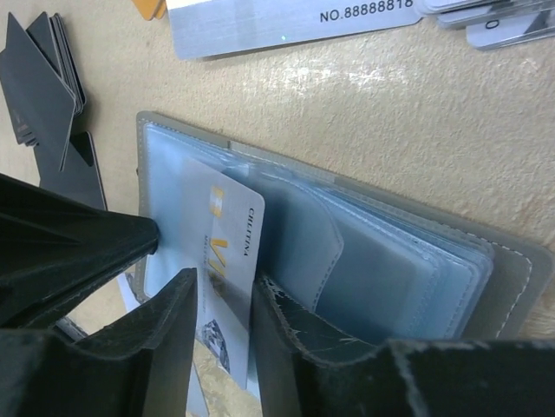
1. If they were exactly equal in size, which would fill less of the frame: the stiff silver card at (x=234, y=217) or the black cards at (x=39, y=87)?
the black cards
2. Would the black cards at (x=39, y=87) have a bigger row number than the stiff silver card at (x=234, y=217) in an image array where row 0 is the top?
no
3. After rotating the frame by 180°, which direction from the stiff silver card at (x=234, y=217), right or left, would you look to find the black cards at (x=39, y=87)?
right
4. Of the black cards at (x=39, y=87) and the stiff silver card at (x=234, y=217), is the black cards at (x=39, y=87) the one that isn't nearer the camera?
yes
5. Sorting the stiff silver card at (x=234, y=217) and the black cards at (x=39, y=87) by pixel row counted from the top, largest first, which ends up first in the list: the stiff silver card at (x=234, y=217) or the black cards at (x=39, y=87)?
the stiff silver card
